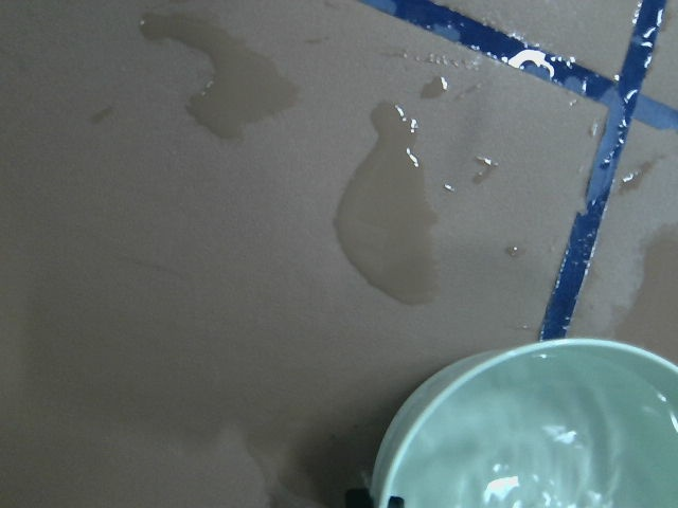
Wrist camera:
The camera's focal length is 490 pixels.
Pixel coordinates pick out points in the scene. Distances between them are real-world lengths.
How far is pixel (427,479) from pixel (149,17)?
17.7 cm.

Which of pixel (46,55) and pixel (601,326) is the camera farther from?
Pixel (601,326).

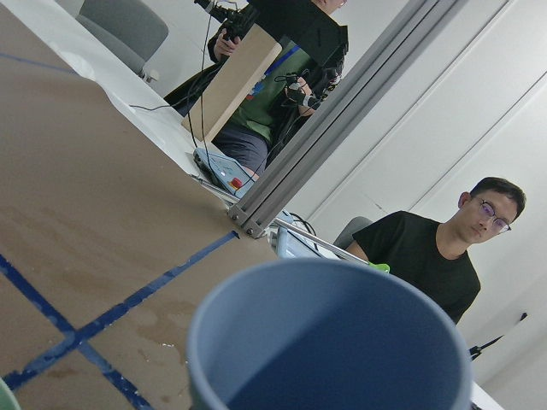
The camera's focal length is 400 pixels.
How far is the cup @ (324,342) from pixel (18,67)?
58.2 cm.

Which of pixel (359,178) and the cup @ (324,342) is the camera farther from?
Pixel (359,178).

